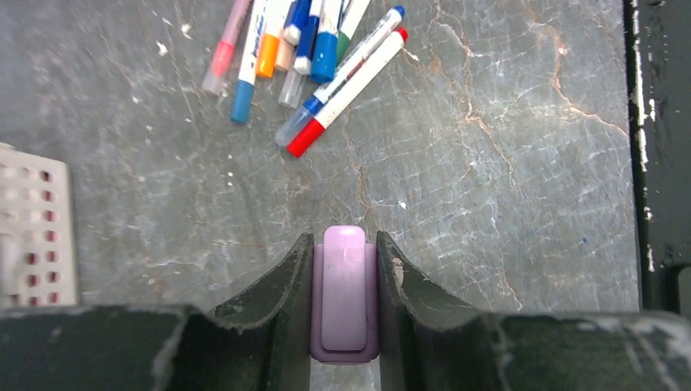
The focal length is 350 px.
Please report the distance between the lens and the spot at <170, 182>. Answer in meters.
0.272
Quick one: depth of the spot at <126, 113>, in meters?
0.279
Say the depth of the spot at <386, 93>. Answer in meters.
0.262
